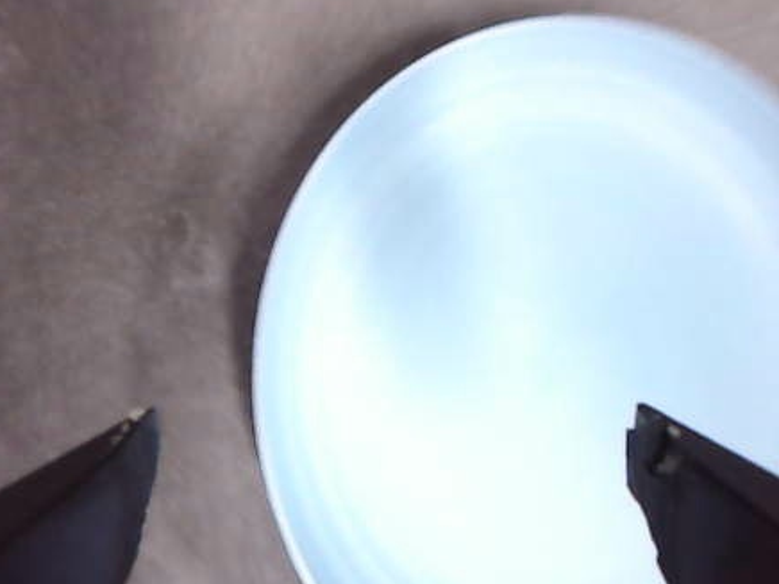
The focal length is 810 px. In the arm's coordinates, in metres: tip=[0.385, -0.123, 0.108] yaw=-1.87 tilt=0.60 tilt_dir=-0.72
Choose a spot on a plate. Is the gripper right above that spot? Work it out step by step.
Plate: pixel (572, 220)
Spot straight below the gripper: (307, 431)
Offset right in the image ≈ 0.083 m
Offset up in the image ≈ 0.063 m
Image right, in the arm's axes = (cos(yaw), sin(yaw)) = (cos(-1.87), sin(-1.87)) = (-0.295, -0.956)
Image up, in the arm's axes = (-sin(yaw), cos(yaw)) = (0.956, -0.295)
Move = offset right × image right + offset up × image up = 0.083 × (-0.295, -0.956) + 0.063 × (0.956, -0.295) = (0.036, -0.098) m
Goal = tip + move = (0.385, -0.123) + (0.036, -0.098) = (0.421, -0.221) m
Distance to move = √(0.036² + (-0.098)²) = 0.104 m
Lined up (within 0.02 m)? 0.104 ≥ 0.02, so no
